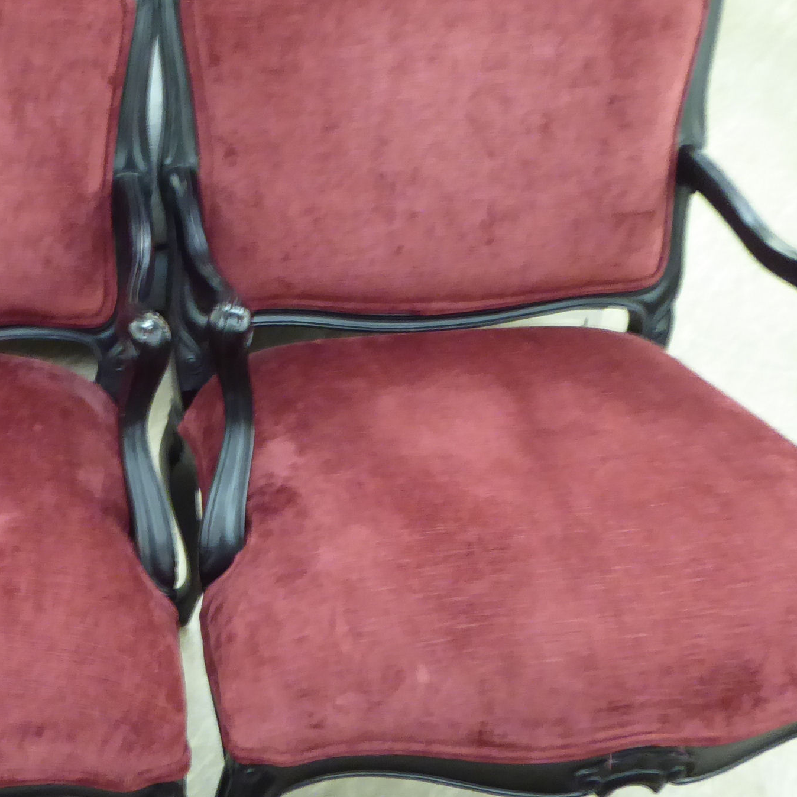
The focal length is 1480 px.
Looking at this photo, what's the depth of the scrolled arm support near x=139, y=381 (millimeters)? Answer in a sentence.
The scrolled arm support near x=139, y=381 lies at roughly 1319 mm from the camera.
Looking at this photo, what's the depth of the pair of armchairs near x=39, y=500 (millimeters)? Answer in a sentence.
The pair of armchairs near x=39, y=500 lies at roughly 1307 mm from the camera.
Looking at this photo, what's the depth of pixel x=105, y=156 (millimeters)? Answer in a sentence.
Pixel x=105, y=156 lies at roughly 1458 mm from the camera.
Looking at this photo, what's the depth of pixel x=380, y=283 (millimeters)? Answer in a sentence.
Pixel x=380, y=283 lies at roughly 1525 mm from the camera.
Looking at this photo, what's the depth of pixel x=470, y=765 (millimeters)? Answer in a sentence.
Pixel x=470, y=765 lies at roughly 1222 mm from the camera.
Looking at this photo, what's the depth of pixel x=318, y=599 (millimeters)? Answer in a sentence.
Pixel x=318, y=599 lies at roughly 1223 mm from the camera.
